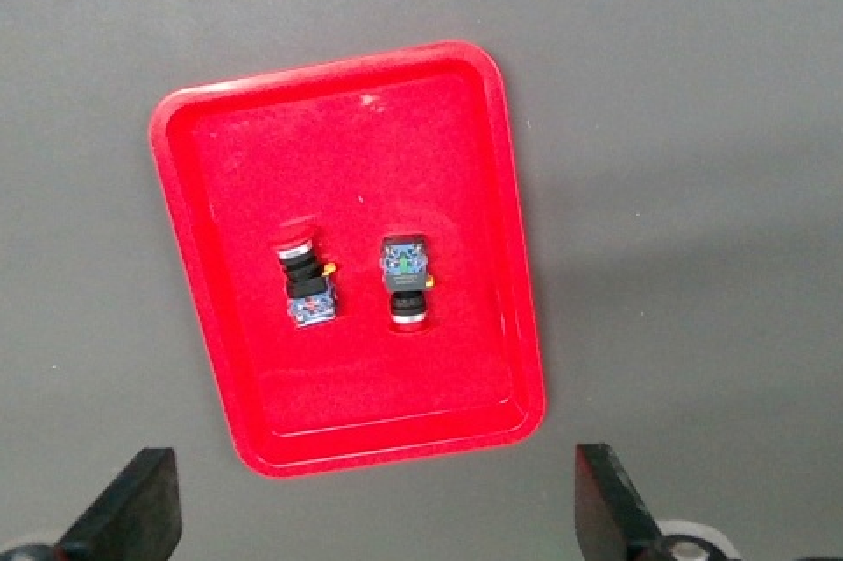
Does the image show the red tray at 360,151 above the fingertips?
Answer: yes
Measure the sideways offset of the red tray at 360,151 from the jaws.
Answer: left: 3.9 cm
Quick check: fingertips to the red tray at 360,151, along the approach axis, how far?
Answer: approximately 37.6 cm
